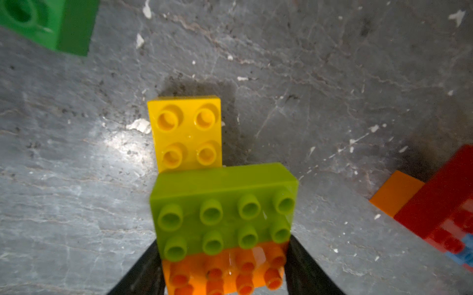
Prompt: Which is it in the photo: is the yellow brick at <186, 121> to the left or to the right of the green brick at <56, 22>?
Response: Right

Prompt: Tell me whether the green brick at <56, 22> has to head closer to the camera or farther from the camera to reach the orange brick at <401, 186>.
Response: Farther

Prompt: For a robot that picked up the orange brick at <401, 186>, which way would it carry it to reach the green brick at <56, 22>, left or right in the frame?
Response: Left

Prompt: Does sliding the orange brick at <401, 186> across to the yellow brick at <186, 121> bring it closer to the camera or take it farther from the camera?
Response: Closer

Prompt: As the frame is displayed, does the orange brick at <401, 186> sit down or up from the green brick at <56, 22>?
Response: Down

